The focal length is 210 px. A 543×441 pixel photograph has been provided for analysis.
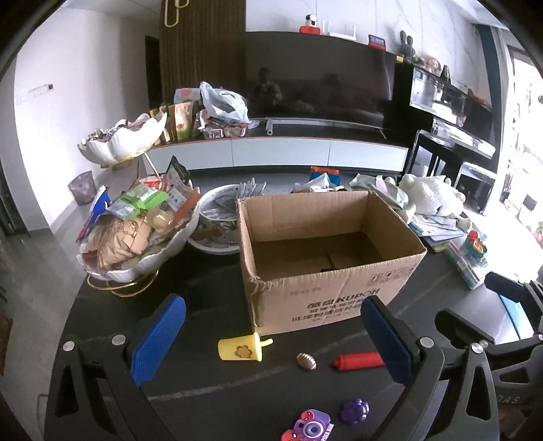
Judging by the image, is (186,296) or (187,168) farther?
(187,168)

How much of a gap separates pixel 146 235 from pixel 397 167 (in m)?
1.674

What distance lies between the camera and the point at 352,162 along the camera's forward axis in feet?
4.417

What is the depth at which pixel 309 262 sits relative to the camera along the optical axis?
1.246 ft

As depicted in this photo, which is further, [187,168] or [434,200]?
[187,168]

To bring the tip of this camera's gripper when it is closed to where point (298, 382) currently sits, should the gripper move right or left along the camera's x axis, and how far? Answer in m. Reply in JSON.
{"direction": "right", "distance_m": 0.037}

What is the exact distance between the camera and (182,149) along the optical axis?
1.212 meters

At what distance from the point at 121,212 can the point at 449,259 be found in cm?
74.0

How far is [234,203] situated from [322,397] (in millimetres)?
395

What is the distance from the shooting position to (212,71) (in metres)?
1.161

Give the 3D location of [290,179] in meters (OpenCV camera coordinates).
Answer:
(0.129, -0.404, 1.454)

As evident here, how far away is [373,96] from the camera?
4.059ft

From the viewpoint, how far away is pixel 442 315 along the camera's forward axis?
0.340ft

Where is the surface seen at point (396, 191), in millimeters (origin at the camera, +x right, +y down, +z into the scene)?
(308, -111, 448)

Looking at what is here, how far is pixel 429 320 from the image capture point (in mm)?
292

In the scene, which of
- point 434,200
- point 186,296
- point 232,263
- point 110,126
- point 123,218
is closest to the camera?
point 123,218

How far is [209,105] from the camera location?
1156 millimetres

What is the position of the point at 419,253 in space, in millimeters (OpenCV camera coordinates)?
(201, 24, 235)

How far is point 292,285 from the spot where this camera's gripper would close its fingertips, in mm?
72

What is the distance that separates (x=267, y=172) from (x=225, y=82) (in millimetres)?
798

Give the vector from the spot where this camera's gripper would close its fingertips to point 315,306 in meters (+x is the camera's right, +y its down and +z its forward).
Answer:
(0.053, 0.051, 0.112)

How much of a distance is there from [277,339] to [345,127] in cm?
170.6

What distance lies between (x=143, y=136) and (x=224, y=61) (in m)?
1.395

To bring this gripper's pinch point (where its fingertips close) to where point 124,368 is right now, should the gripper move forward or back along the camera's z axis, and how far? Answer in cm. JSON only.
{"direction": "back", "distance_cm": 8.4}

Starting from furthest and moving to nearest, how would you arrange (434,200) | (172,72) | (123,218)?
(172,72), (434,200), (123,218)

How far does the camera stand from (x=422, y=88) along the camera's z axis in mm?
1042

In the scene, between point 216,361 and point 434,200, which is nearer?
point 216,361
